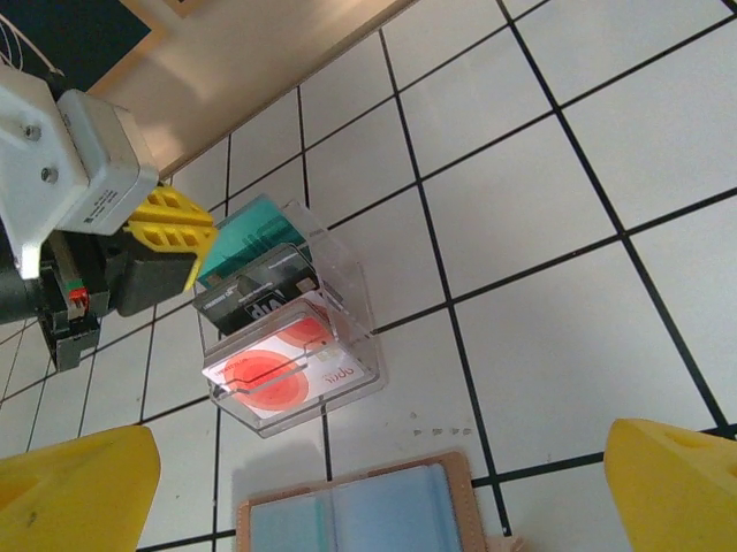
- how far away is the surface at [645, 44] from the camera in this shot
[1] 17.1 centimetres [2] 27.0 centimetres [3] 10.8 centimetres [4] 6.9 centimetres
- 2
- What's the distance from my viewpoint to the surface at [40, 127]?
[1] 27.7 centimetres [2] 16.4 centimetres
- 2
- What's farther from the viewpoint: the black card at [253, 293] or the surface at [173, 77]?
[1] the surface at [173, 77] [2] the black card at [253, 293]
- 1
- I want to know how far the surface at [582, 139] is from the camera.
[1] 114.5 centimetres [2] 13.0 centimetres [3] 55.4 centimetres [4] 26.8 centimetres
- 4
